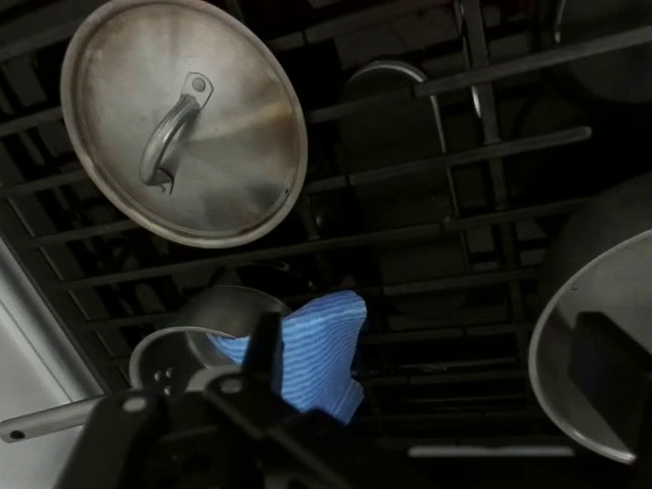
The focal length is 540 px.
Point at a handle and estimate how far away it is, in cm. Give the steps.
Position in the image: (158, 158)
Endpoints: (151, 185), (197, 73)
Span in the image = sqrt((197 - 151)^2 + (185 - 73)^2) = 121 px
True span ≈ 8.5 cm
Depth = focal length * true span / span in the image = 540 * 8.5 / 121 = 37.9 cm
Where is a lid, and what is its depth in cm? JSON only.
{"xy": [185, 118], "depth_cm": 37.1}
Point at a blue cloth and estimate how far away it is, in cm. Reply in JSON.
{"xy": [321, 325], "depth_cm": 39.3}
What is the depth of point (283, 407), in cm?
10.5
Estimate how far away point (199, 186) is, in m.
0.432
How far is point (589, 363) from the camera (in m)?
0.149
